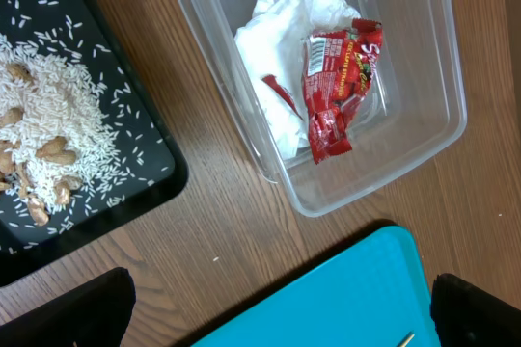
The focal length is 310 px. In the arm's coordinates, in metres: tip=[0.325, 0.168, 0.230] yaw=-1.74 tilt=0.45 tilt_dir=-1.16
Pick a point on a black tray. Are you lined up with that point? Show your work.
Black tray: pixel (39, 246)
Spot straight below the gripper: (194, 160)
Error right in the picture ≈ -0.138 m
Error up in the picture ≈ -0.069 m
Picture right, in the arm's axes = (cos(yaw), sin(yaw)) = (cos(-1.74), sin(-1.74)) = (-0.168, -0.986)
Picture up, in the arm's axes = (-sin(yaw), cos(yaw)) = (0.986, -0.168)
Move = error right * picture right + error up * picture up = -0.138 * (-0.168, -0.986) + (-0.069) * (0.986, -0.168) = (-0.045, 0.148) m
New position = tip + move = (0.325, 0.168) + (-0.045, 0.148) = (0.280, 0.316) m
Length of the move = sqrt((-0.045)^2 + 0.148^2) = 0.155 m
Lined up (within 0.02 m)? 0.155 >= 0.02, so no
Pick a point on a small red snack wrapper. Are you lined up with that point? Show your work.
Small red snack wrapper: pixel (342, 51)
Spot straight below the gripper: (194, 160)
Error right in the picture ≈ 0.120 m
Error up in the picture ≈ 0.099 m
Picture right, in the arm's axes = (cos(yaw), sin(yaw)) = (cos(-1.74), sin(-1.74)) = (-0.168, -0.986)
Picture up, in the arm's axes = (-sin(yaw), cos(yaw)) = (0.986, -0.168)
Move = error right * picture right + error up * picture up = 0.120 * (-0.168, -0.986) + 0.099 * (0.986, -0.168) = (0.077, -0.135) m
New position = tip + move = (0.325, 0.168) + (0.077, -0.135) = (0.402, 0.033) m
Length of the move = sqrt(0.077^2 + (-0.135)^2) = 0.155 m
Lined up (within 0.02 m)? 0.155 >= 0.02, so no
